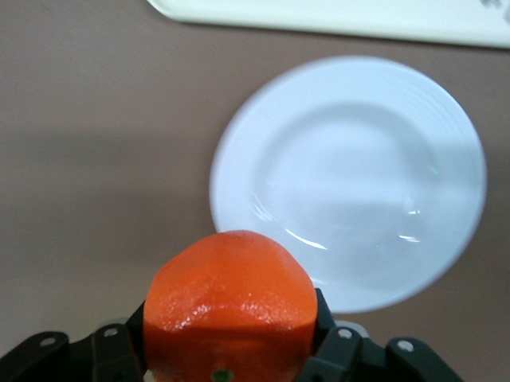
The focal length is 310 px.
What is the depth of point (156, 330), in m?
0.110
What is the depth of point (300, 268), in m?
0.132
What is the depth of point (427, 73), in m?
0.250
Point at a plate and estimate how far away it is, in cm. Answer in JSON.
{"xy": [351, 162], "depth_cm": 27.1}
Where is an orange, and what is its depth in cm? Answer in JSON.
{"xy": [231, 308], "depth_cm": 10.8}
